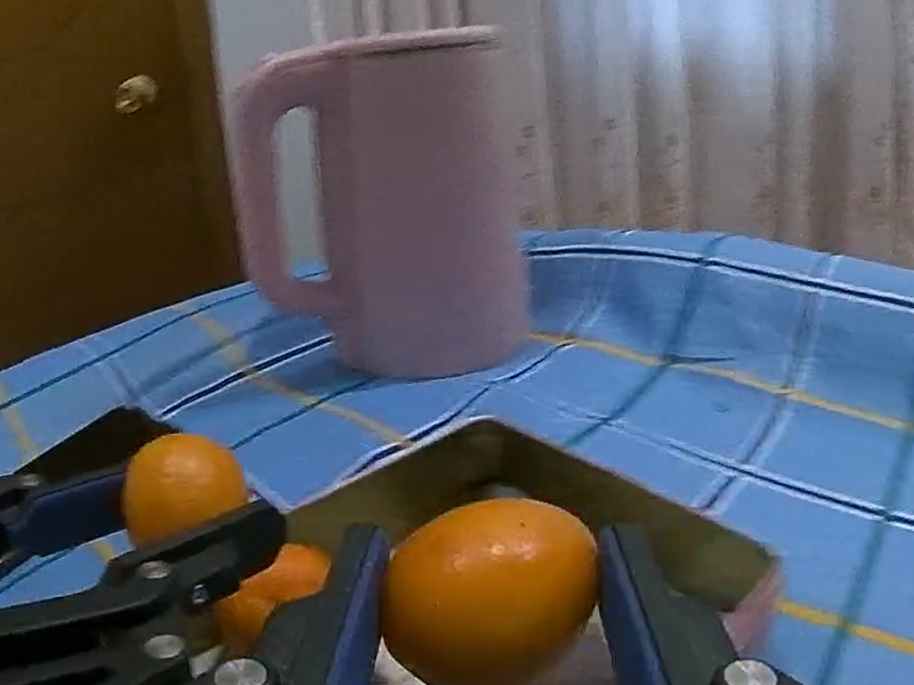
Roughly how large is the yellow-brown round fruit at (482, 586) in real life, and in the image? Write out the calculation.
Actual size ≈ 3.1 cm
Opposite edges: (415, 532), (562, 649)
Size in pixels = √((562 − 415)² + (649 − 532)²) = 188 px
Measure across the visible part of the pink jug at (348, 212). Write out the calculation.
Actual size ≈ 16.6 cm
Opposite edges: (240, 227), (510, 192)
Size in pixels = √((510 − 240)² + (227 − 192)²) = 272 px
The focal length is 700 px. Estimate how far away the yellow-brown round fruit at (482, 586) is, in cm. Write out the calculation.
Depth = focal length × actual size ÷ size in pixels = 700 × 3.1 ÷ 188 = 11.5 cm
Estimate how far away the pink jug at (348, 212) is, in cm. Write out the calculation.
Depth = focal length × actual size ÷ size in pixels = 700 × 16.6 ÷ 272 = 42.7 cm
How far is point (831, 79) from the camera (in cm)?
118.2
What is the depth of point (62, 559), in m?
0.284
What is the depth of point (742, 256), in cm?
44.1
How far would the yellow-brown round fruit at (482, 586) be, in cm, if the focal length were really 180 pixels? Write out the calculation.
Depth = focal length × actual size ÷ size in pixels = 180 × 3.1 ÷ 188 = 3.0 cm
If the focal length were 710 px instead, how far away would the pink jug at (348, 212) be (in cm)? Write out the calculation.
Depth = focal length × actual size ÷ size in pixels = 710 × 16.6 ÷ 272 = 43.3 cm
